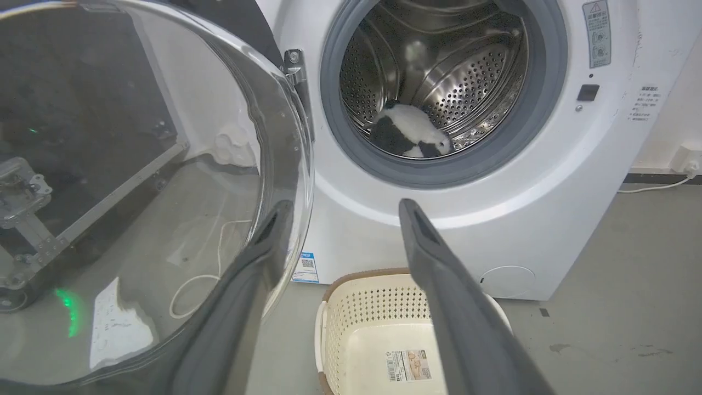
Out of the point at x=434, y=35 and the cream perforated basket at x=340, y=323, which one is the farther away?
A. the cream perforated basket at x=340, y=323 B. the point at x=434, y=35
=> B. the point at x=434, y=35
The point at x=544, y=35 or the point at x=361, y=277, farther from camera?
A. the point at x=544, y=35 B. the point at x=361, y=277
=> B. the point at x=361, y=277
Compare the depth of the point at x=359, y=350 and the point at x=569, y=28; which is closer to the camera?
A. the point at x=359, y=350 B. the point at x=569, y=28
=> B. the point at x=569, y=28
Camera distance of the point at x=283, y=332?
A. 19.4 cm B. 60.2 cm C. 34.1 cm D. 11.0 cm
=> B. 60.2 cm
